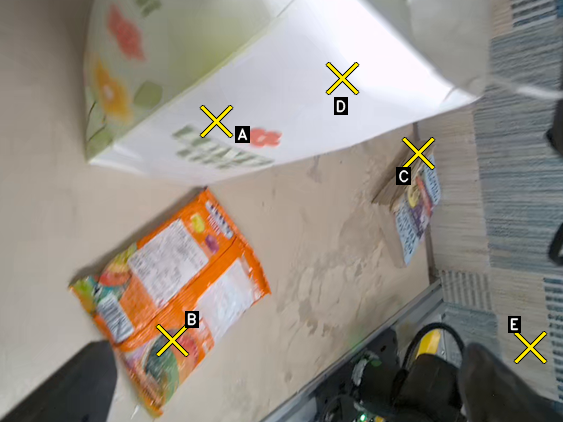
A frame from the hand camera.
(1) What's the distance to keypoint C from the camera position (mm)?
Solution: 673
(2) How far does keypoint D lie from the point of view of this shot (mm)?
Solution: 163
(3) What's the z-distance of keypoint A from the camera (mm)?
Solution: 205
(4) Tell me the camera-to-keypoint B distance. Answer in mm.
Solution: 335
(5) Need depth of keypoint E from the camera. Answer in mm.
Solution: 693
